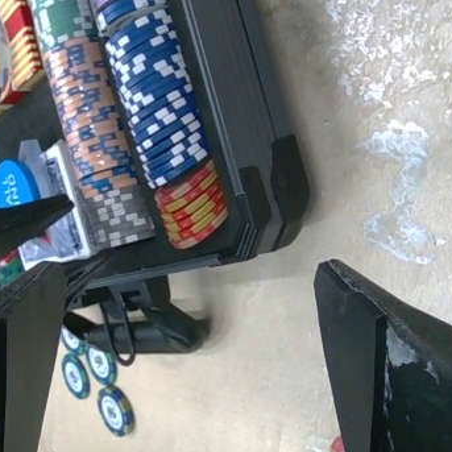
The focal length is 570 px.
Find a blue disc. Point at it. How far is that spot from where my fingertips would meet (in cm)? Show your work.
Where the fingertips would meet: at (188, 268), depth ≈ 15.0 cm
Blue disc: at (78, 381), depth ≈ 48.3 cm
Ahead = object depth - fingertip depth = 48.3 - 15.0 = 33.3 cm
Right of the fingertips ≈ -9.7 cm
Down from the fingertips ≈ 13.0 cm
Distance = √(ahead² + right² + down²) = √(33.3² + (-9.7)² + 13.0²) = 37.0 cm
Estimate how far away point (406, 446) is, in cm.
8.7
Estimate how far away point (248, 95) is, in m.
0.247
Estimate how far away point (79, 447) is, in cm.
51.6
